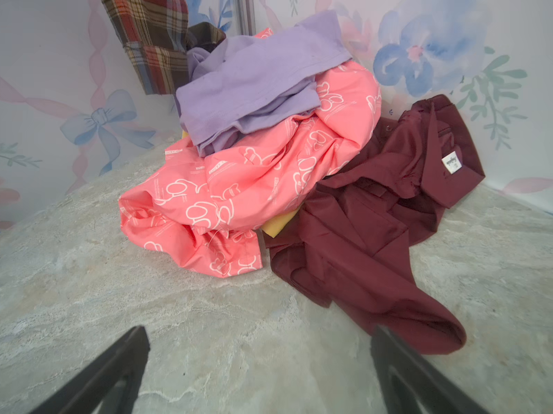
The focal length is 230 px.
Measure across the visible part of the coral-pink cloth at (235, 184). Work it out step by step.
True span: about 38.5 cm
Edge pixels: (169, 254), (354, 62)
Span in pixels = sqrt((354 - 169)^2 + (254 - 62)^2) = 267 px
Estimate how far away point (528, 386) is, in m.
0.220
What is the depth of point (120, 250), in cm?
35.4
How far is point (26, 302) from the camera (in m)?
0.318
